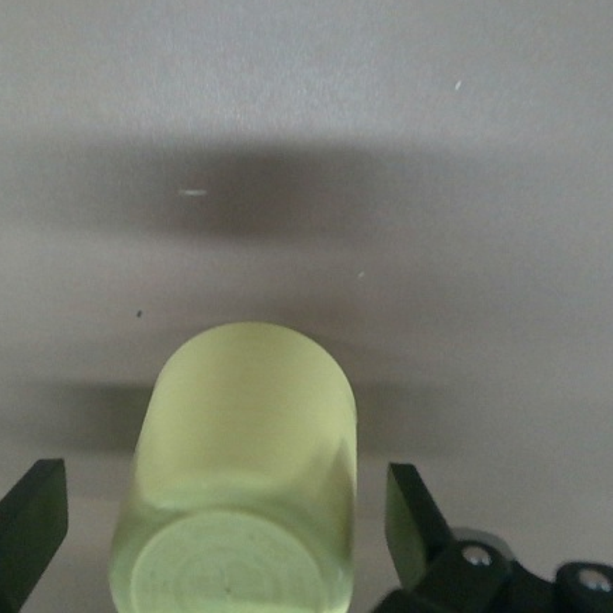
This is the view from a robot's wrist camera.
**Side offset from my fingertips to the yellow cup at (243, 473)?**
0.005 metres right

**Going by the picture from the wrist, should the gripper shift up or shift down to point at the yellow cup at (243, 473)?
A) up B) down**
A

